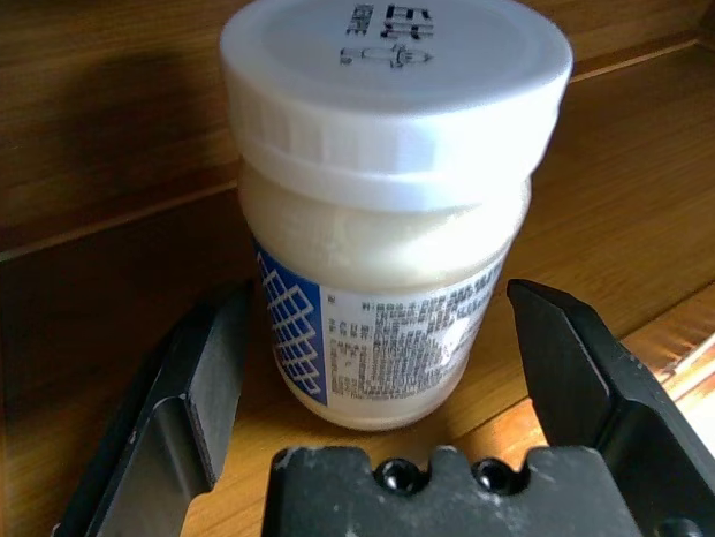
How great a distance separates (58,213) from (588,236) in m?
0.191

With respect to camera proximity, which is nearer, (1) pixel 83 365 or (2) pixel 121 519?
(2) pixel 121 519

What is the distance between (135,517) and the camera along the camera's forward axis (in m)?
0.062

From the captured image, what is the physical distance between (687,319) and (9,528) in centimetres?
19.6

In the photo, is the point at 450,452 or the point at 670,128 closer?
the point at 450,452

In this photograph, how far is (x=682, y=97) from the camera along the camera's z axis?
24.3 centimetres

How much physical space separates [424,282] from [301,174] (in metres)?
0.027

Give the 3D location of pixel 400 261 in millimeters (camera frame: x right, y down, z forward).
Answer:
(7, -1, 72)

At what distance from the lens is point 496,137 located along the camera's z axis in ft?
0.197

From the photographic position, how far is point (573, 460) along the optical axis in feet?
0.199

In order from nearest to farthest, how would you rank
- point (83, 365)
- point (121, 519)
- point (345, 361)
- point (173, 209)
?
point (121, 519)
point (345, 361)
point (83, 365)
point (173, 209)

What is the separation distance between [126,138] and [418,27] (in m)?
0.116

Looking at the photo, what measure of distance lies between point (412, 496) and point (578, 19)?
9.97 inches

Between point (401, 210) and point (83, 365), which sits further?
point (83, 365)

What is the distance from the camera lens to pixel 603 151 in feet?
0.683

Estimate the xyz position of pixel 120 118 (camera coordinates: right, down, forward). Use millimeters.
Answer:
(-76, -48, 144)

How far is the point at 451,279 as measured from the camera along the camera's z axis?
0.252 feet

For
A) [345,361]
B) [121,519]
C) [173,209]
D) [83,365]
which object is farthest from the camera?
[173,209]

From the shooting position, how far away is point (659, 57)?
275 millimetres

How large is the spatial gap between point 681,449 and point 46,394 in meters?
0.143

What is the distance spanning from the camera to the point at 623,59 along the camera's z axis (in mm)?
262

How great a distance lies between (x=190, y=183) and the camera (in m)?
0.171

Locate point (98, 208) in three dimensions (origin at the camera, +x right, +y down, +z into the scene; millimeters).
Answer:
(-92, -22, 159)
